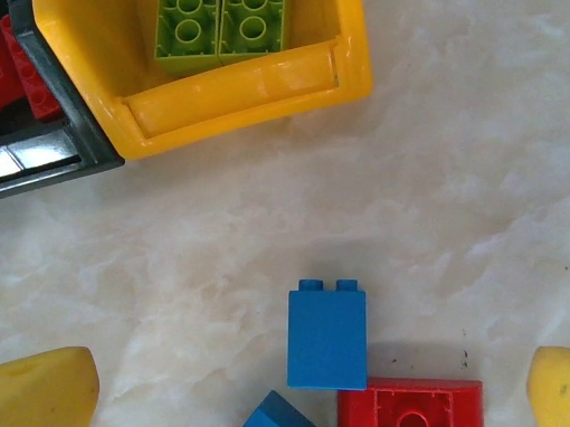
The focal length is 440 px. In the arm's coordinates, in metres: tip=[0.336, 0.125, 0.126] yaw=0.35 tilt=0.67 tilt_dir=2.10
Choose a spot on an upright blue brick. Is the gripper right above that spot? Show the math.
Upright blue brick: pixel (326, 337)
Where the gripper would land: (340, 334)
Offset right in the picture ≈ -0.006 m
Offset up in the picture ≈ -0.001 m
Picture right, in the arm's axes = (cos(yaw), sin(yaw)) = (cos(0.35), sin(0.35)) = (0.939, 0.343)
Picture up, in the arm's axes = (-sin(yaw), cos(yaw)) = (-0.343, 0.939)
Move = offset right * picture right + offset up * picture up = -0.006 * (0.939, 0.343) + (-0.001) * (-0.343, 0.939) = (-0.005, -0.003) m
New position = tip + move = (0.336, 0.125) + (-0.005, -0.003) = (0.331, 0.122) m
Distance to move = sqrt((-0.005)^2 + (-0.003)^2) = 0.006 m
Lined up (within 0.02 m)? 0.006 < 0.02, so yes
